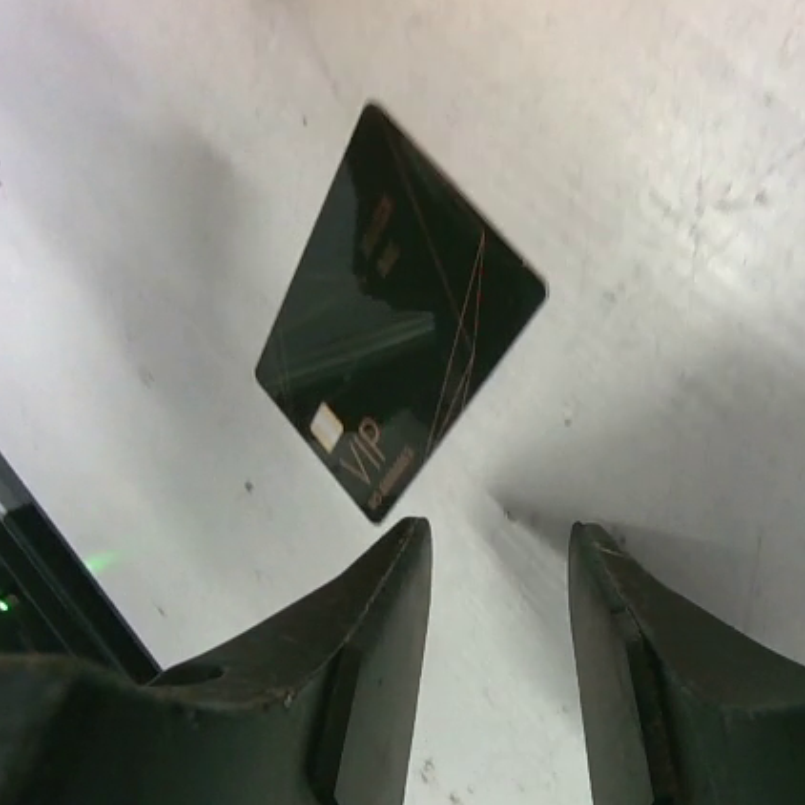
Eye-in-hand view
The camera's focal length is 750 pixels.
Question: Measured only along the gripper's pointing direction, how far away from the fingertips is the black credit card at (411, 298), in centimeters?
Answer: about 4.1 centimeters

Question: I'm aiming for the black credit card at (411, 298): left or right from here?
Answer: left

